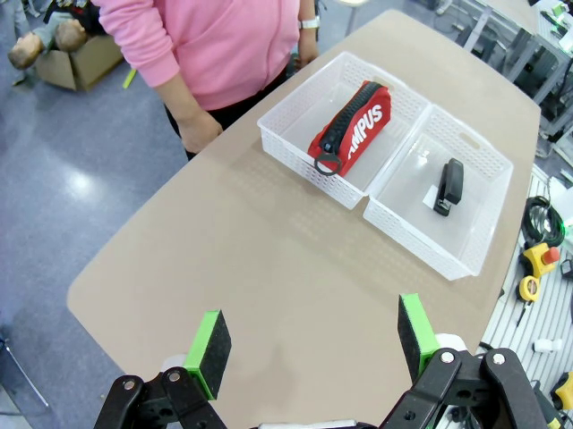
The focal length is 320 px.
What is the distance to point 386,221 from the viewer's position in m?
0.500

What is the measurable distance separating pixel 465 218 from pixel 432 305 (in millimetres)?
192

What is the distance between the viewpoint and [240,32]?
0.563m

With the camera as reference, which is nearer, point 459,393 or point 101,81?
point 459,393

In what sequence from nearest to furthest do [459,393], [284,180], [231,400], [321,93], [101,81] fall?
[459,393]
[231,400]
[284,180]
[321,93]
[101,81]

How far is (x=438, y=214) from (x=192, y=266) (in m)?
0.439

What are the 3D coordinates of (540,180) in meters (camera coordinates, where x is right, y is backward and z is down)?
(0.813, -0.816, -0.127)

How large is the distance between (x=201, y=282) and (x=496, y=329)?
0.648 metres

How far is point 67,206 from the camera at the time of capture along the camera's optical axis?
1.447 m

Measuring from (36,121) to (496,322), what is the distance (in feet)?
8.560

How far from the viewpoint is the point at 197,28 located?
517 millimetres

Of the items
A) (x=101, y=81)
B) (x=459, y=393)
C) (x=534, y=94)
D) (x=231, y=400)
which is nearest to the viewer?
(x=459, y=393)

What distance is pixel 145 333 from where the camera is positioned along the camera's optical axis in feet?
1.394

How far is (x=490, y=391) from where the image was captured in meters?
0.076

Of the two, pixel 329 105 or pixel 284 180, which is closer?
pixel 284 180

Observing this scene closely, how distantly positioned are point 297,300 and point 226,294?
0.345ft

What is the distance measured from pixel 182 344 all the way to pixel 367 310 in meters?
0.281

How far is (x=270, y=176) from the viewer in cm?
55.7

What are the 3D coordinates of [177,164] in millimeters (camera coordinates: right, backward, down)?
(-572, -1609, -290)

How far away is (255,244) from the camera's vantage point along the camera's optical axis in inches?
19.77

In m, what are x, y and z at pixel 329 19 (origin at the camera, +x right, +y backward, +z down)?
(0.348, -2.312, -1.656)

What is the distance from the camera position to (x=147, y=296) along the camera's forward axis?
0.449 m

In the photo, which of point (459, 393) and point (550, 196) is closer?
point (459, 393)
